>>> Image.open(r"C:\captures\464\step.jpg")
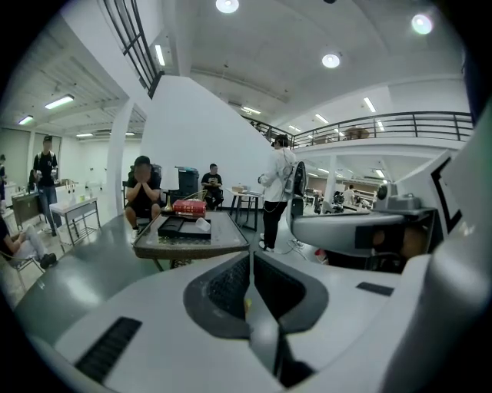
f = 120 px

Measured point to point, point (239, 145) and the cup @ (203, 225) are 2.95 m apart.
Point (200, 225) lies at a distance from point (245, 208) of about 2.67 m.
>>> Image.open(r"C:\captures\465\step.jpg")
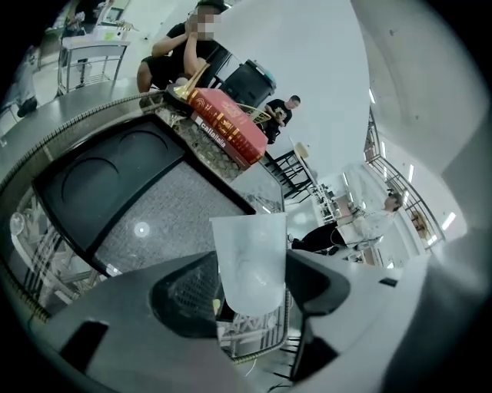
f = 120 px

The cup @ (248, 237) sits 0.07 m from the camera.
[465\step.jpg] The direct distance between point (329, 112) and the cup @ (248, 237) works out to 2.86 m.
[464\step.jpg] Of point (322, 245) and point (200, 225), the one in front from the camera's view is point (322, 245).
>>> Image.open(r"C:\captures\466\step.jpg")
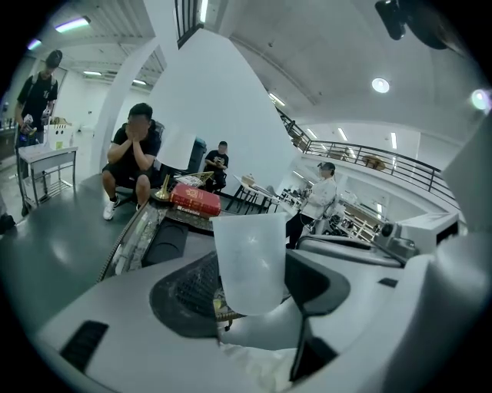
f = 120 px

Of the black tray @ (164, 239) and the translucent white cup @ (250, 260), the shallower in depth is the translucent white cup.
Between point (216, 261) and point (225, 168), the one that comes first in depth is point (216, 261).
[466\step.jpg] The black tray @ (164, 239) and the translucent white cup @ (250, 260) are 0.38 m apart.
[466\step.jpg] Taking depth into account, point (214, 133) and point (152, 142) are 1.75 m apart.
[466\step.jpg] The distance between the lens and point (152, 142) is 0.84 m.
